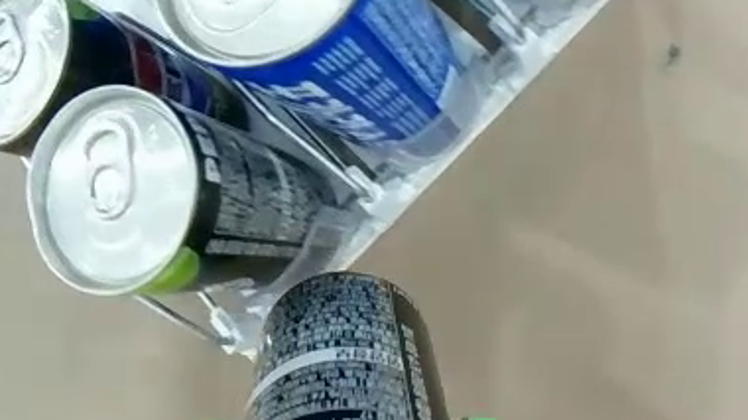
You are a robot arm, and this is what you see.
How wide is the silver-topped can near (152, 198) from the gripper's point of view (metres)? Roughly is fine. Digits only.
0.05
